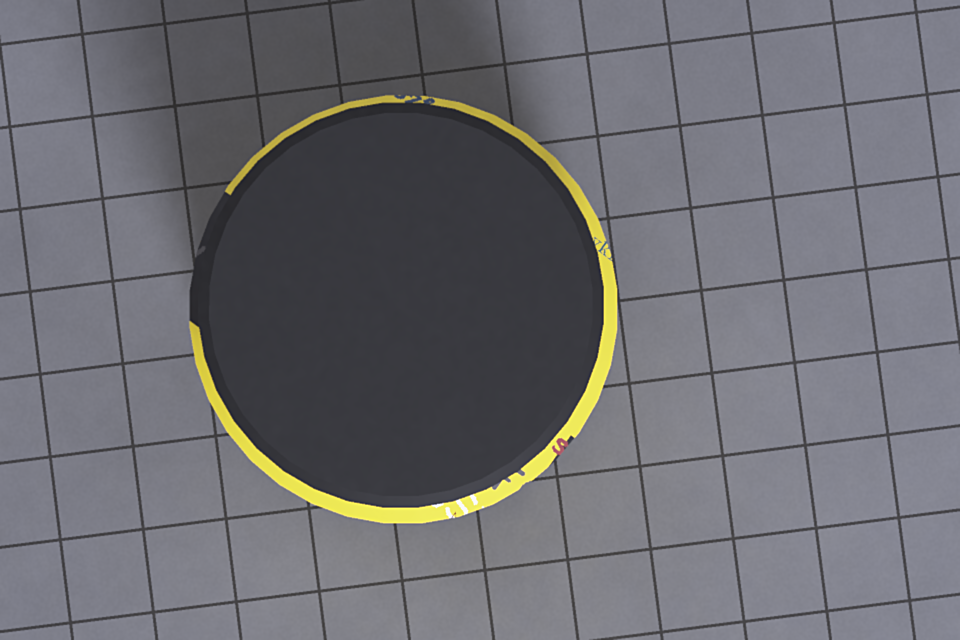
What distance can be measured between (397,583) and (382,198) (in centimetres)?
13.9

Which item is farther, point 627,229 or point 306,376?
point 627,229

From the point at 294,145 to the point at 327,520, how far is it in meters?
0.137

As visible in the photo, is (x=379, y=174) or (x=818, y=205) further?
(x=818, y=205)

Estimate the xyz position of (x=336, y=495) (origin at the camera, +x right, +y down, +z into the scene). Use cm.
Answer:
(-2.4, 2.9, 56.1)

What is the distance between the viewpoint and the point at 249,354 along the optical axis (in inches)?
22.07

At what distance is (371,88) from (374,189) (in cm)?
12.4

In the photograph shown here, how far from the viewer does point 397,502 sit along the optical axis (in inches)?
22.08

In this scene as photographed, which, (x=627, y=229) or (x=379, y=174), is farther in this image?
(x=627, y=229)

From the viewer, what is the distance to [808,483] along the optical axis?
0.680 meters

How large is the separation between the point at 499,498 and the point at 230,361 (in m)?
0.054

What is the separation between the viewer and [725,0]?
0.684 m

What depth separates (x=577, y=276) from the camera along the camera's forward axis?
561 millimetres

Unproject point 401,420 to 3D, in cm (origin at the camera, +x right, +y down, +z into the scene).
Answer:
(-1.3, 1.7, 56.0)

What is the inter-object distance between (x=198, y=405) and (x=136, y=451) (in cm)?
1.5

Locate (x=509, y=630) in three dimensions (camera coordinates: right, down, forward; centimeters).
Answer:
(0.6, 6.2, 67.9)

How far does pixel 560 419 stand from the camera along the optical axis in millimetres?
561

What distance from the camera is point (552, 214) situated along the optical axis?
0.561 metres

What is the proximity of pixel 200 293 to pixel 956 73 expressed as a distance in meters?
0.192

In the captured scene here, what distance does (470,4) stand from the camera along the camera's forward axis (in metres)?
0.684

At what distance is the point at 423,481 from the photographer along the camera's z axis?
56.0cm
